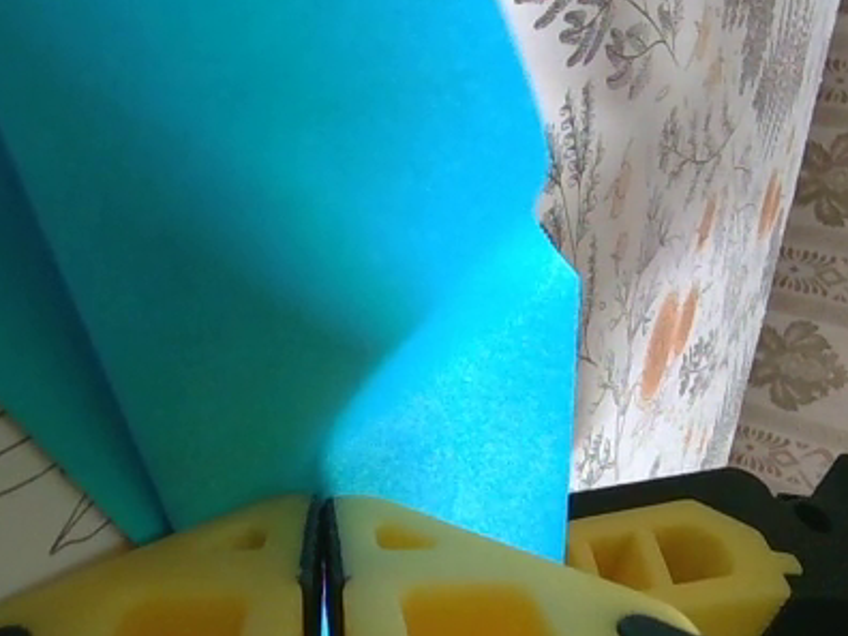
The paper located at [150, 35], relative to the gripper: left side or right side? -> left
